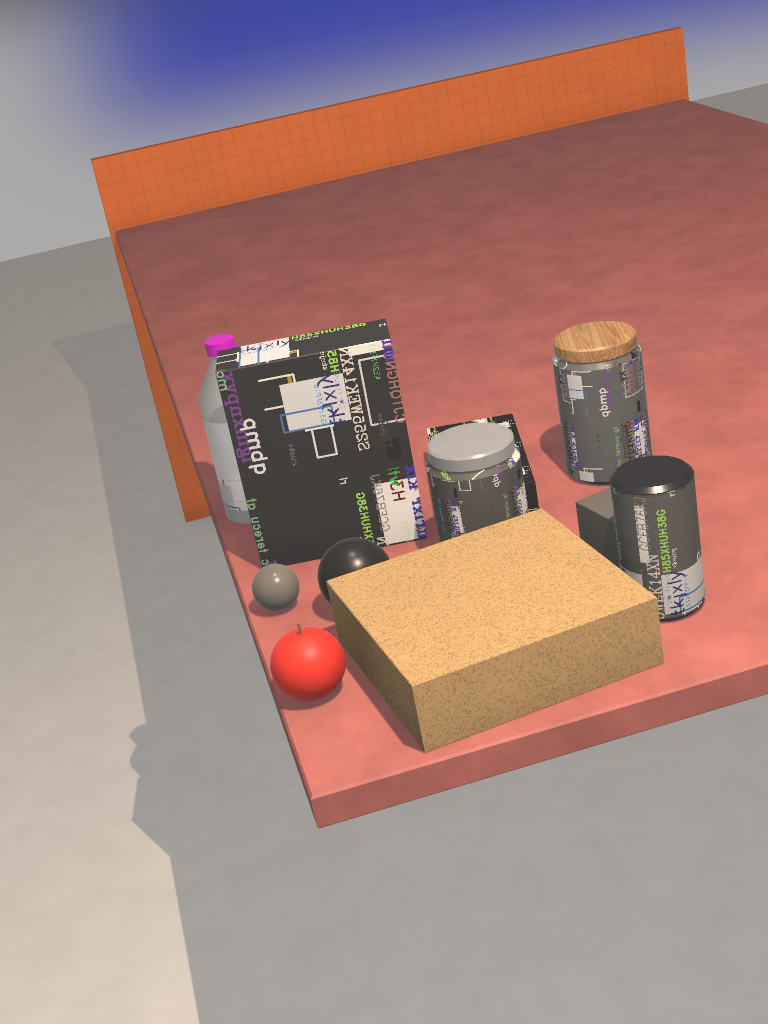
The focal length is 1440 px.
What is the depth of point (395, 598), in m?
1.16
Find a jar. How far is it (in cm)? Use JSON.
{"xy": [601, 399], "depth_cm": 136.5}
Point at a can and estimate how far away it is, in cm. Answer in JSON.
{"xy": [660, 531], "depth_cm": 112.7}
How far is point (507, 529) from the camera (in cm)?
123.0
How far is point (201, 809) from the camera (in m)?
2.13
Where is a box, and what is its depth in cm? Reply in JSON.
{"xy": [493, 626], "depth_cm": 109.0}
